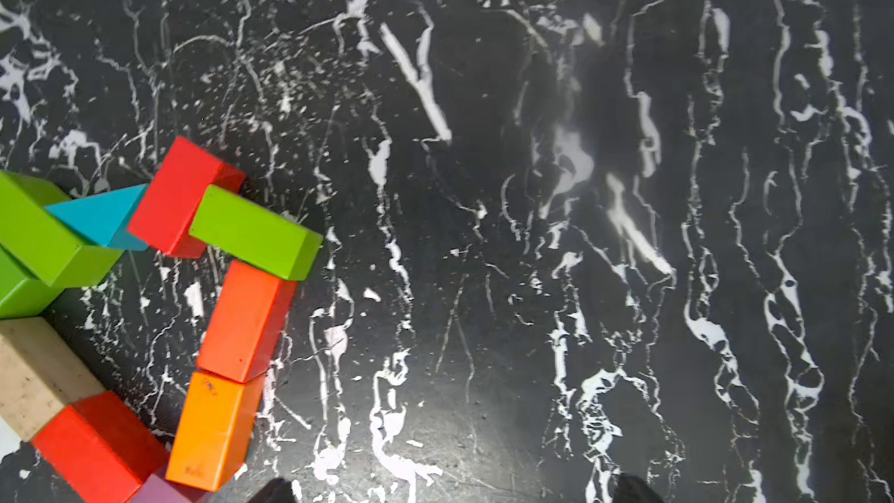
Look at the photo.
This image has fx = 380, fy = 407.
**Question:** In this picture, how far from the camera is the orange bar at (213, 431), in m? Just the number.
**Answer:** 0.216

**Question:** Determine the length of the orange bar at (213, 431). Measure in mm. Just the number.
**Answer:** 60

